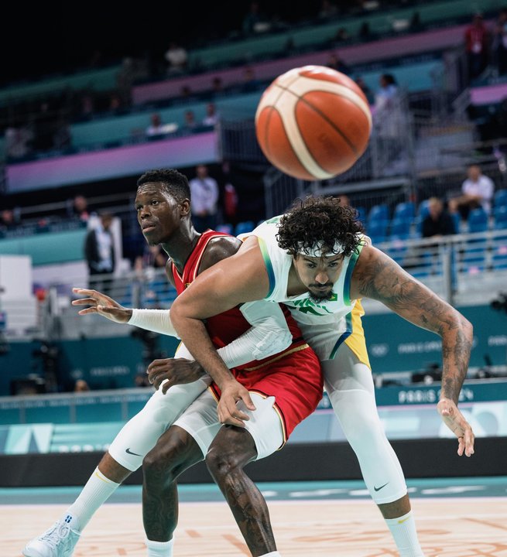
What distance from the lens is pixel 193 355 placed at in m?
3.65

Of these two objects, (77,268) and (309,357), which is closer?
(309,357)

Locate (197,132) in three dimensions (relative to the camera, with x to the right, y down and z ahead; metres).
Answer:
(-1.10, -2.89, 18.22)

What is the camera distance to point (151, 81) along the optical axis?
2198 centimetres

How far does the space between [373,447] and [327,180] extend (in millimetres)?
12255

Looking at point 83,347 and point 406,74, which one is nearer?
point 83,347

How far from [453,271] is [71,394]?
4.52 meters

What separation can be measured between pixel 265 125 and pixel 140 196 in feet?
13.9

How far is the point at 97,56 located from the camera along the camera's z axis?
2438 cm

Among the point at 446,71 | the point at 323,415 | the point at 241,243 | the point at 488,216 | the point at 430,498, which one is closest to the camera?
the point at 241,243

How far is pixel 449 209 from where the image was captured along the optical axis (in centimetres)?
1321

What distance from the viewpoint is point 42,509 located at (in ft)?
23.4

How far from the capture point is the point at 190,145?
1848 cm

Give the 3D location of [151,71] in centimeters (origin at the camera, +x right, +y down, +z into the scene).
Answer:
(-259, -525, 2331)

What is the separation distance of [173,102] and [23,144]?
4018 millimetres

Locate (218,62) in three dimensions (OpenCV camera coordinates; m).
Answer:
(-0.84, -5.21, 22.14)

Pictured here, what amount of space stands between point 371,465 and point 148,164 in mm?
16058

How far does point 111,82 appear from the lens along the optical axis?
2336 cm

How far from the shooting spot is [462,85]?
16.7m

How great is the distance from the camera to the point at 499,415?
25.4ft

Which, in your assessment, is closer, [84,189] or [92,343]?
[92,343]

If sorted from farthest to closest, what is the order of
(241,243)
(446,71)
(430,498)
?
(446,71) → (430,498) → (241,243)

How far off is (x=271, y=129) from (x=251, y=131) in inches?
386
